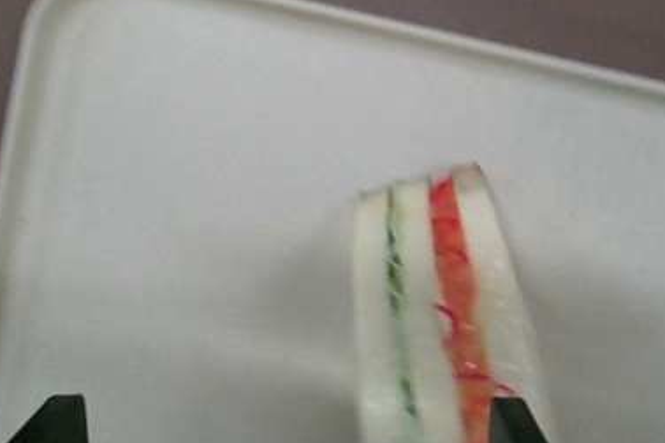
* **TCP correction for the cream tray at (183, 197):** Left 48 millimeters, then up 32 millimeters
* **the sandwich at (437, 355) camera range:** 232 millimeters
* **the sandwich at (437, 355) left/right of gripper:** Right
